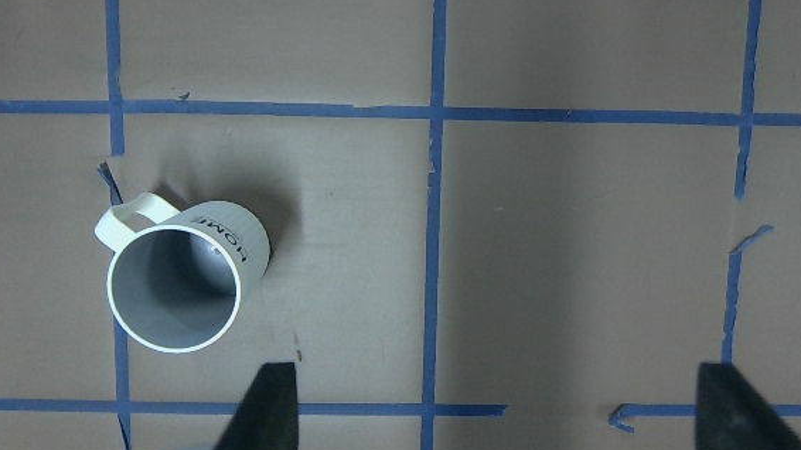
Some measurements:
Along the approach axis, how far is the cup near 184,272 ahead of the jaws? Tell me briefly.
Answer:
Around 34.1 centimeters to go.
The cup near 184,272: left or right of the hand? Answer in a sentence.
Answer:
It's left for the cup near 184,272.
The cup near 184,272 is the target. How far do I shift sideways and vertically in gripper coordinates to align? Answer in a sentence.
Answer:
You'd move 21.4 centimeters left and 8.1 centimeters down.
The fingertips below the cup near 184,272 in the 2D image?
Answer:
Yes.
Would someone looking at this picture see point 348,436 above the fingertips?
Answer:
No.
